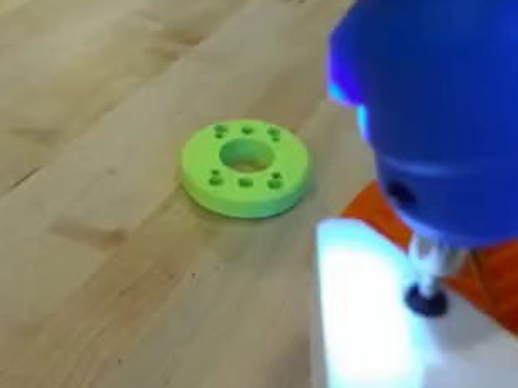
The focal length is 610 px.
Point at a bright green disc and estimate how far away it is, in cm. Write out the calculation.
Position in the image: (243, 156)
Opposite edges: (181, 168), (307, 168)
Apparent size = 307 - 181 = 126 px
Real size ≈ 8.5 cm
Distance = focal length * real size / apparent size = 610 * 8.5 / 126 = 41.2 cm
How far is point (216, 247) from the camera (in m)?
0.379
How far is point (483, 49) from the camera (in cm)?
8.7
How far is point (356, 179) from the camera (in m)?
0.446
